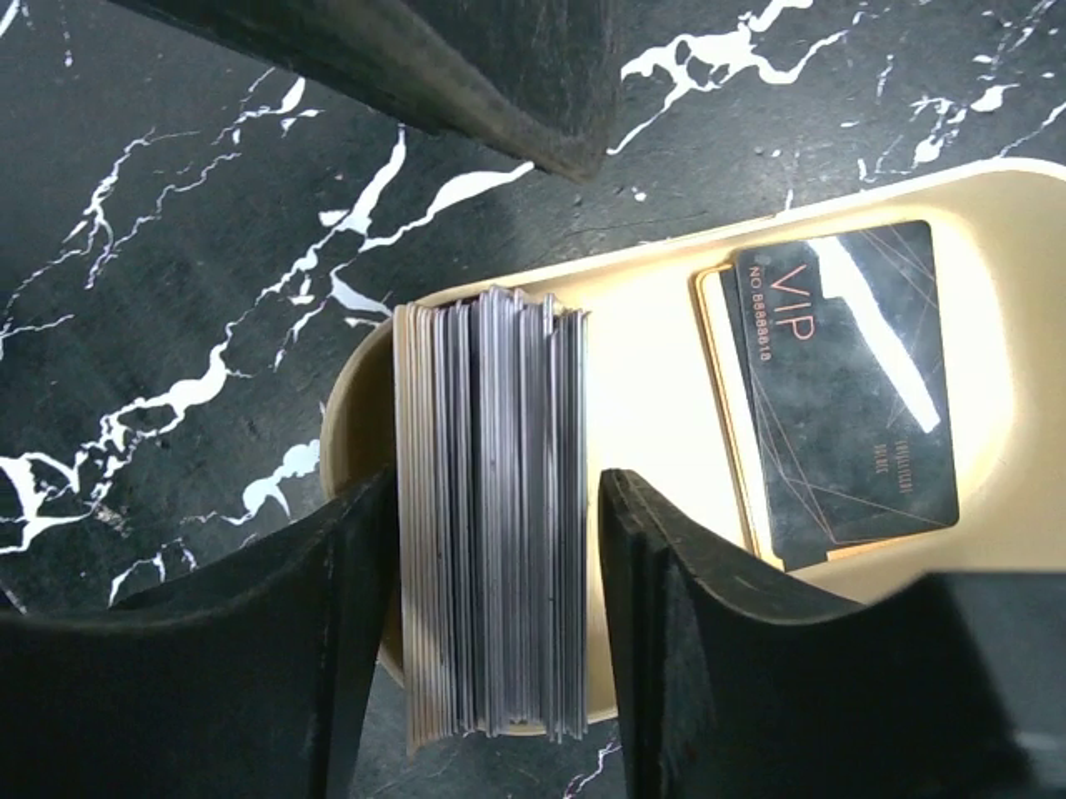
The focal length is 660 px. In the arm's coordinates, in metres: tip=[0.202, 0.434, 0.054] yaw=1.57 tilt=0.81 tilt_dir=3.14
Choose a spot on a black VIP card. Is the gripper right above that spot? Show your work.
Black VIP card: pixel (835, 315)
Where the gripper would land: (498, 479)
Error right in the picture: about 0.091 m
Error up in the picture: about 0.040 m
Picture right, in the arm's axes = (cos(yaw), sin(yaw)) = (cos(1.57), sin(1.57)) = (0.001, 1.000)
Picture up, in the arm's axes = (-sin(yaw), cos(yaw)) = (-1.000, 0.001)
Move = error right * picture right + error up * picture up = 0.091 * (0.001, 1.000) + 0.040 * (-1.000, 0.001) = (-0.040, 0.091) m
Target = tip + move = (0.202, 0.434) + (-0.040, 0.091) = (0.162, 0.525) m
Length of the move = sqrt((-0.040)^2 + 0.091^2) = 0.099 m
Lined up (within 0.02 m)? 0.099 >= 0.02, so no
